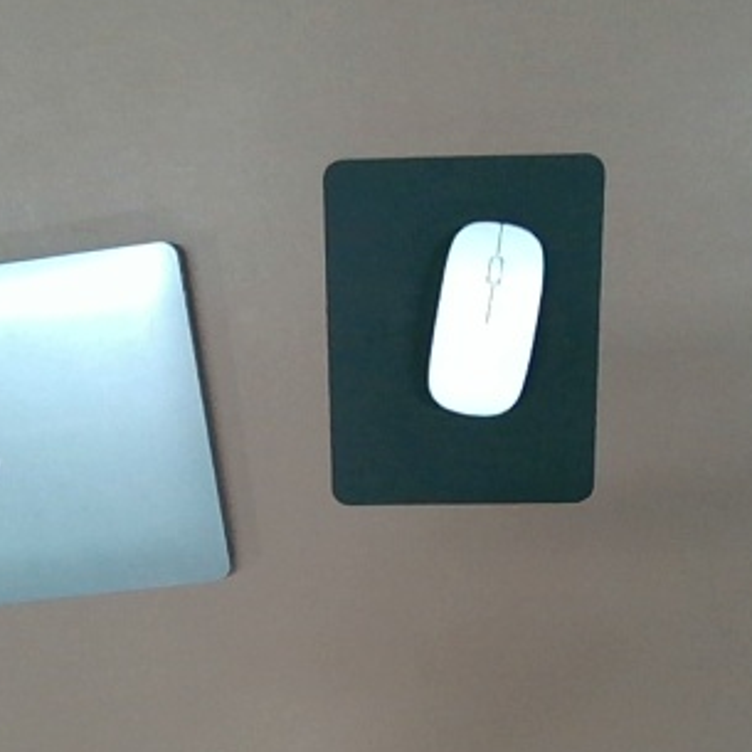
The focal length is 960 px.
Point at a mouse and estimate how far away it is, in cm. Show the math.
Location: (489, 302)
Edge pixels: (470, 416), (502, 224)
Span in the image = √((502 − 470)² + (416 − 224)²) = 195 px
Actual span ≈ 11.3 cm
Distance = focal length × actual span / span in the image = 960 × 11.3 / 195 = 55.6 cm
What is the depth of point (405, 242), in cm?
56.9
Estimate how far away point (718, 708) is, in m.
0.639
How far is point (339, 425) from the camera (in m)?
0.598
